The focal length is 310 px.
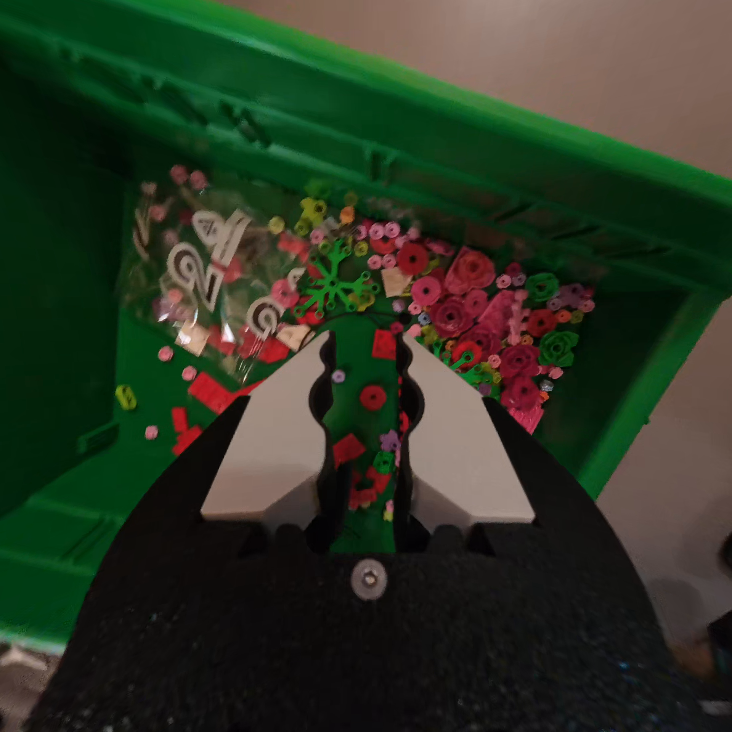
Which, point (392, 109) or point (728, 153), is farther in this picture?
point (728, 153)

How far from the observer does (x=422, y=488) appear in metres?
0.069

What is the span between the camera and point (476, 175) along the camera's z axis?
9.0 cm

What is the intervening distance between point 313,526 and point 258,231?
0.545 ft

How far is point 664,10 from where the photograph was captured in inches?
5.41

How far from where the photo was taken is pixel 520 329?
0.565 ft

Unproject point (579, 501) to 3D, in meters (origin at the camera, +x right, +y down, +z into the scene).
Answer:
(0.046, 0.029, 0.066)

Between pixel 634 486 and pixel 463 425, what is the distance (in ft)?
0.693

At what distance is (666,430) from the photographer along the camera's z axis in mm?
197

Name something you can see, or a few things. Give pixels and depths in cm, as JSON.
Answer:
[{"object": "green bin", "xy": [356, 119], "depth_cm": 8.0}, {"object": "small red plate", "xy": [383, 344], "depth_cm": 18.1}]

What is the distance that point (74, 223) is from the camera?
0.145m

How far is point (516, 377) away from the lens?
180 millimetres

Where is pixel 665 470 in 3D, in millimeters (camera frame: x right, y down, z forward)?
(200, 70, 205)

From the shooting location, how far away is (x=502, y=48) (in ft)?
0.470

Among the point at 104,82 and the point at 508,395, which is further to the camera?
the point at 508,395

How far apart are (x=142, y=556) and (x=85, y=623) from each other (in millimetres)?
10

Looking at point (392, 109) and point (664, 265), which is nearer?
point (392, 109)

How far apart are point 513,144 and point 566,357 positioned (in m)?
0.138
